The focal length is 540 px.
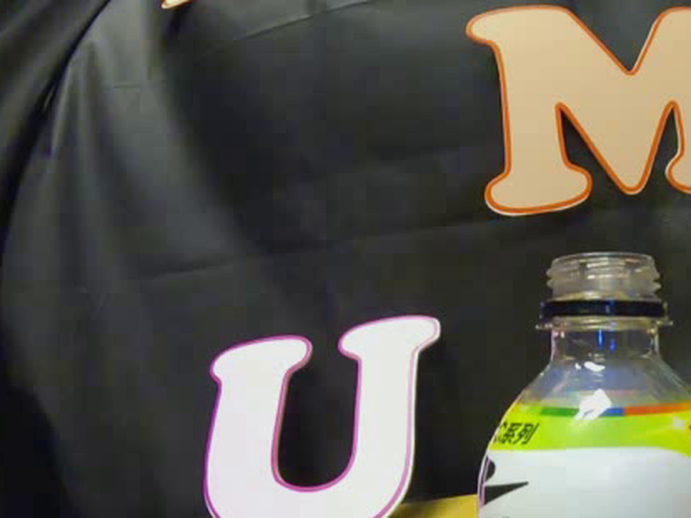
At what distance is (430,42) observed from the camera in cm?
64.0

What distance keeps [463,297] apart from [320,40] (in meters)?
0.444

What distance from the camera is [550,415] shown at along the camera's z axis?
0.089 meters

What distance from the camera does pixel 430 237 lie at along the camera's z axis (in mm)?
602

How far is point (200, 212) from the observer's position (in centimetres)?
68.5

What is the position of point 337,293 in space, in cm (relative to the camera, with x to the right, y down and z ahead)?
(-0.9, 4.5, 62.8)

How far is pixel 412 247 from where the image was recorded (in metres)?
0.607

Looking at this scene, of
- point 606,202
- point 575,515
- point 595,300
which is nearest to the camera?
point 575,515

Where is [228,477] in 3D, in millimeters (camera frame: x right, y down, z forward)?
(-151, 251, 551)

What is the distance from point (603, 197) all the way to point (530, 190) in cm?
8.4

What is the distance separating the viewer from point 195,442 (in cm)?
63.8

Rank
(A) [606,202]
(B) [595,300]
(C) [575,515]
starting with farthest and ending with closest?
(A) [606,202] > (B) [595,300] > (C) [575,515]

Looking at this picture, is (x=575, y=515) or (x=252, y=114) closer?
(x=575, y=515)

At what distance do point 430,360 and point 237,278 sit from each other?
267 mm

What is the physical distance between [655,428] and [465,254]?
0.518 metres

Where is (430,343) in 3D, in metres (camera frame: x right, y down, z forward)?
(0.094, 0.107, 0.580)

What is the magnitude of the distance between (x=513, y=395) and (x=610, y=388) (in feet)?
1.643

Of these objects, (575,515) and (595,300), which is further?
(595,300)

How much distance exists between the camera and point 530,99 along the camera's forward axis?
23.05 inches

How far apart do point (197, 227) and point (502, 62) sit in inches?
16.80

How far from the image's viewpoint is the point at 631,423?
0.258 feet

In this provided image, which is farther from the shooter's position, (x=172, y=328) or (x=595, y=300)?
(x=172, y=328)

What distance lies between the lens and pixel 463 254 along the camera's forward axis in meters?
0.587
